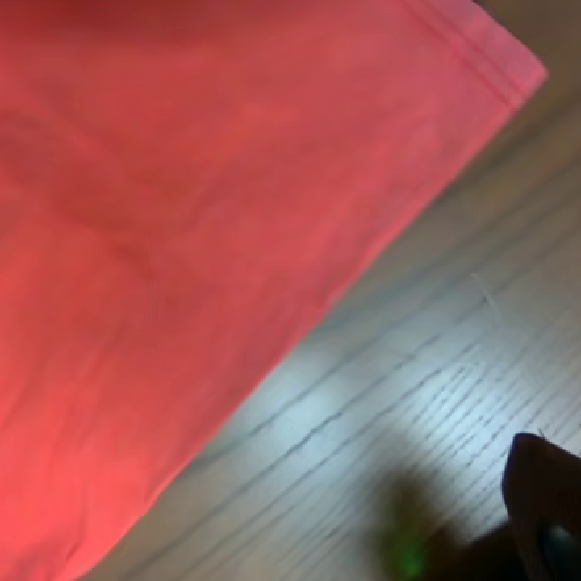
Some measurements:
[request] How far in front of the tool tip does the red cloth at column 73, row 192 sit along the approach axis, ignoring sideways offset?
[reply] 0.18 meters.
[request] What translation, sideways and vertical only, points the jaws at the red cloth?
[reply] 0.08 meters left, 0.01 meters up.
